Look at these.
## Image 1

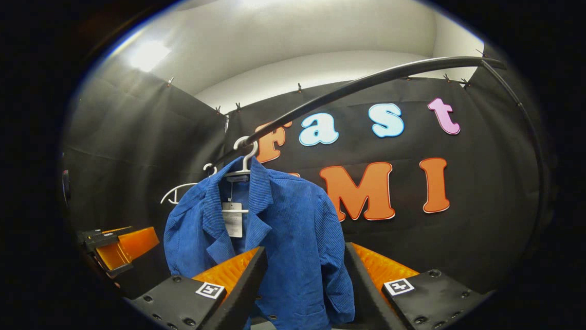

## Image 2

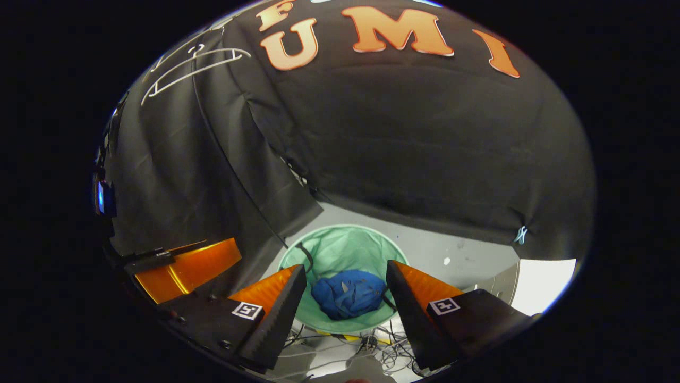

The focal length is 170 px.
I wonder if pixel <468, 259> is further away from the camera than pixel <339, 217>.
no
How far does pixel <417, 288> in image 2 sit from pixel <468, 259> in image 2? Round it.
approximately 36 inches
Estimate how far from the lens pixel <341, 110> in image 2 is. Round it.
approximately 26 inches
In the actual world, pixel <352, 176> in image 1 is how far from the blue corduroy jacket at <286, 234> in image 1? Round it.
approximately 24 inches
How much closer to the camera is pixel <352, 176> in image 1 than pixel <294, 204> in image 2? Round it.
7 inches
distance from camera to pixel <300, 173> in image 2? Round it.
approximately 41 inches
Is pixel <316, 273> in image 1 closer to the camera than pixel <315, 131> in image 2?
yes
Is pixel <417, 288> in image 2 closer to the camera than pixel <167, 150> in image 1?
yes
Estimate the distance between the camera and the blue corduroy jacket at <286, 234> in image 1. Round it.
approximately 13 inches
